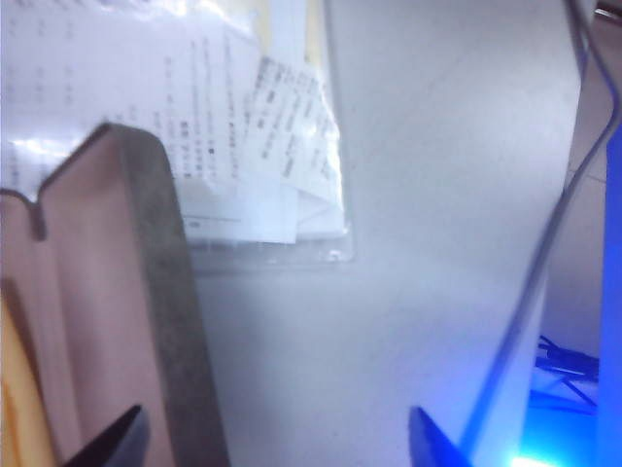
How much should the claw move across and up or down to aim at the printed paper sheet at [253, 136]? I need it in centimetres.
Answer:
2 to the left, then 3 up
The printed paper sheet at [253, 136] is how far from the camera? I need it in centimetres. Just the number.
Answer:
18
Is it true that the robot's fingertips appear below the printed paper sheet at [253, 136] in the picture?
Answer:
yes
